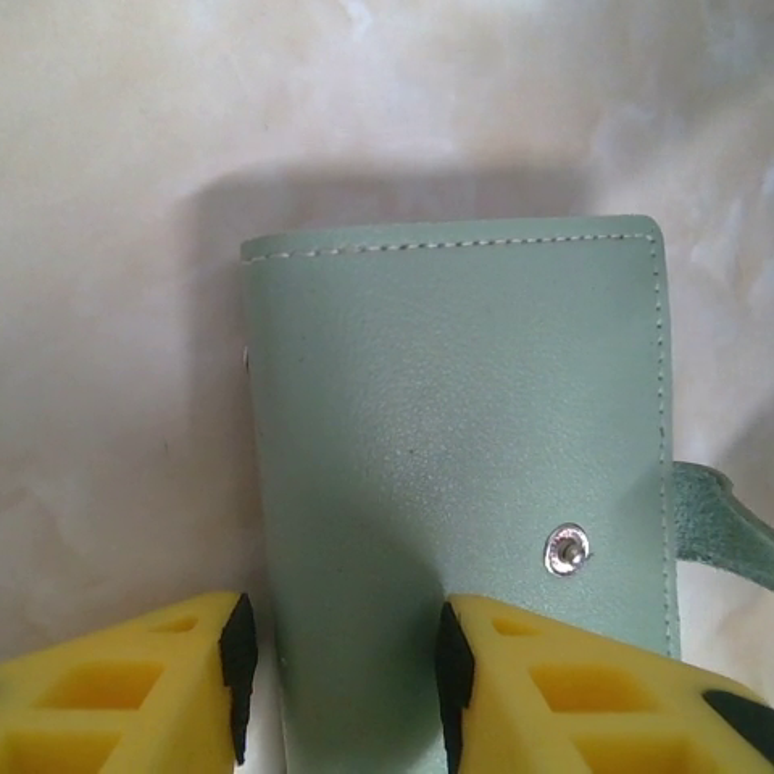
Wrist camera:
[request] Work out where to send the fingers, relative to themselves, to reach the wallet.
A) right 0.02 meters; down 0.03 meters; forward 0.01 meters
B) right 0.02 meters; up 0.03 meters; forward 0.01 meters
[reply] B) right 0.02 meters; up 0.03 meters; forward 0.01 meters
